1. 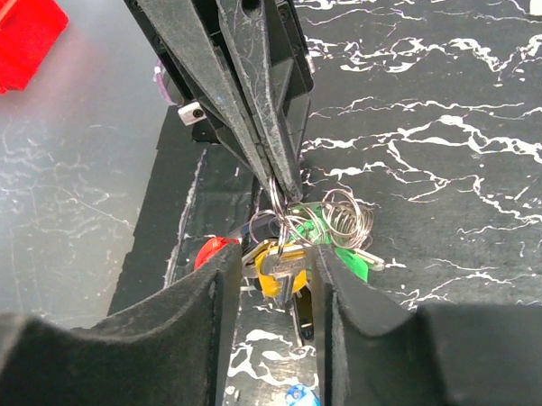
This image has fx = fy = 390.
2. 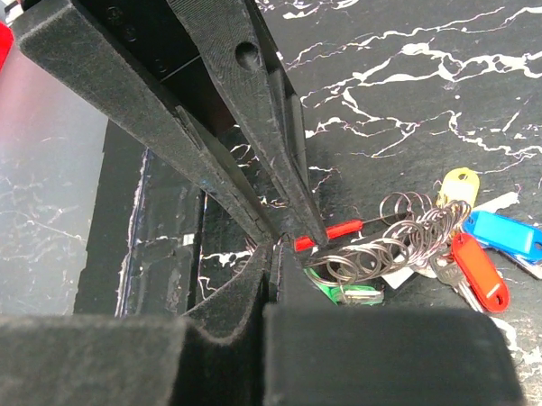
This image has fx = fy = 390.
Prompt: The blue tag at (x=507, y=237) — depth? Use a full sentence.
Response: The estimated depth of the blue tag at (x=507, y=237) from the camera is 8.4in.

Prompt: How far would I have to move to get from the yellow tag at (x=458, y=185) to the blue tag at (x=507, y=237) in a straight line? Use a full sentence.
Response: The distance separating the yellow tag at (x=458, y=185) and the blue tag at (x=507, y=237) is roughly 1.7in.

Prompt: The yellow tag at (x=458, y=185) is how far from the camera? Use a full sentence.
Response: Relative to the camera, the yellow tag at (x=458, y=185) sits at a depth of 9.3in.

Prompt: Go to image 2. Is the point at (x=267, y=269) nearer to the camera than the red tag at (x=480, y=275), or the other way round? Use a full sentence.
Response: Of the two, the red tag at (x=480, y=275) and the point at (x=267, y=269), the one nearest the camera is the point at (x=267, y=269).

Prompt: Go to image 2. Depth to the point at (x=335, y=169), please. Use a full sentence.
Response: As far as I can tell, the point at (x=335, y=169) is 11.6in from the camera.

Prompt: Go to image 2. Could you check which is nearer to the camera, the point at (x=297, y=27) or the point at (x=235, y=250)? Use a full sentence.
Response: Weighing the point at (x=297, y=27) against the point at (x=235, y=250) for camera distance, the nearer is the point at (x=235, y=250).

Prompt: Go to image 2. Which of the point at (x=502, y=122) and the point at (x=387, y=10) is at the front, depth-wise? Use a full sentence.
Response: Measured from the camera, the closer of the point at (x=502, y=122) and the point at (x=387, y=10) is the point at (x=502, y=122).

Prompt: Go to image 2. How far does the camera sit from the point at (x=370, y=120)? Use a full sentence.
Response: The point at (x=370, y=120) has a depth from the camera of 11.7in.

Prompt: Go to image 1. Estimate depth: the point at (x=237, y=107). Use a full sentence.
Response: The point at (x=237, y=107) appears at a camera distance of 6.3in.

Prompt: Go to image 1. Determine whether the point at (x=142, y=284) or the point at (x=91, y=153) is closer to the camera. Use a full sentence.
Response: Between the point at (x=142, y=284) and the point at (x=91, y=153), the lens is nearest to the point at (x=142, y=284).

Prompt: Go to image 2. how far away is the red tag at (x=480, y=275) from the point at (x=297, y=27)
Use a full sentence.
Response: A string stretched from the point at (x=297, y=27) to the red tag at (x=480, y=275) would measure 10.8in.

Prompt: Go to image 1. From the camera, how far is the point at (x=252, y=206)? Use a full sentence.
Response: The photo places the point at (x=252, y=206) at a depth of 15.3in.

